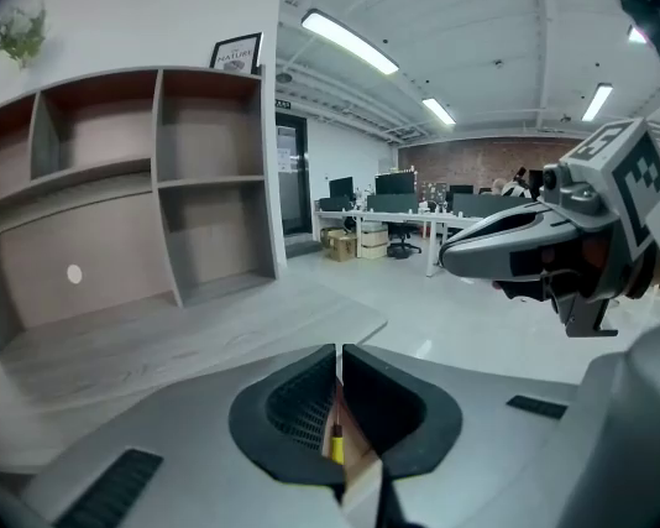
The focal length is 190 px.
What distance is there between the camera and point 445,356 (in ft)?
3.417

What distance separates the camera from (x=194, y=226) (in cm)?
46.4

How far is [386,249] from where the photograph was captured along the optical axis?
325.9 cm

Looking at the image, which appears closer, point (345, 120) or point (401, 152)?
point (345, 120)

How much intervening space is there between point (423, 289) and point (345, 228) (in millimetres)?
2268

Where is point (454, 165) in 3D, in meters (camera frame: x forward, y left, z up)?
(3.971, -3.274, 2.601)

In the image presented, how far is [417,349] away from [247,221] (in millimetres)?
1268

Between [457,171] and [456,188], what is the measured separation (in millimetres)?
637

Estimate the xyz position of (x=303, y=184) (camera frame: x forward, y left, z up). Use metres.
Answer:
(3.631, 0.556, 1.627)

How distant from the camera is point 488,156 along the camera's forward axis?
3266 mm

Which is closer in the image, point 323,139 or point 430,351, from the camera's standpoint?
point 430,351

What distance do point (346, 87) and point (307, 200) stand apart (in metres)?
2.239

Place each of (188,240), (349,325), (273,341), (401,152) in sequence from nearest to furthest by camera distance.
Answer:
(273,341) → (349,325) → (188,240) → (401,152)

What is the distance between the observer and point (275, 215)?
0.620 meters

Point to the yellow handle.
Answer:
[334, 445]

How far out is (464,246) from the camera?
0.126m

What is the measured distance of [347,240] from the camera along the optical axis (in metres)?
3.027

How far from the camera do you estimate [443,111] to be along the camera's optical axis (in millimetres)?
2379
